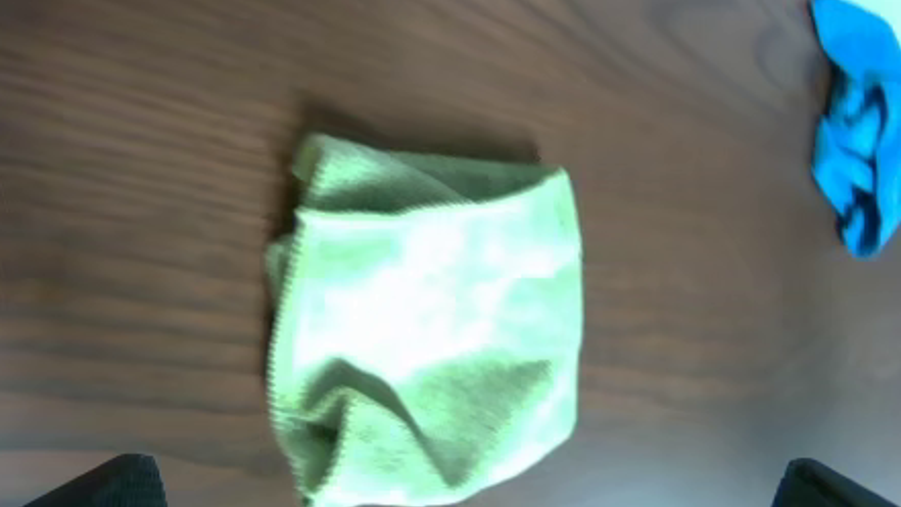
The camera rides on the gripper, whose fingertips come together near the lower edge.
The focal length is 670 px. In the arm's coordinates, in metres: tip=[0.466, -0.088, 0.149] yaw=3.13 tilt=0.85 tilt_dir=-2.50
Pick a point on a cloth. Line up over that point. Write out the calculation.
Cloth: at (425, 270)
Where the gripper would land: (126, 363)
Gap right in the picture ≈ 0.090 m
Gap up in the picture ≈ 0.031 m
Picture right, in the arm's axes = (cos(yaw), sin(yaw)) = (cos(3.13), sin(3.13)) = (-1.000, 0.012)
Picture up, in the arm's axes = (-sin(yaw), cos(yaw)) = (-0.012, -1.000)
Move = gap right · picture right + gap up · picture up = 0.090 · (-1.000, 0.012) + 0.031 · (-0.012, -1.000) = (-0.090, -0.030) m
Goal = tip + move = (0.466, -0.088) + (-0.090, -0.030) = (0.376, -0.118) m
Length of the move = √((-0.090)² + (-0.030)²) = 0.095 m
Lined up to begin with (within 0.02 m)? 0.095 ≥ 0.02, so no
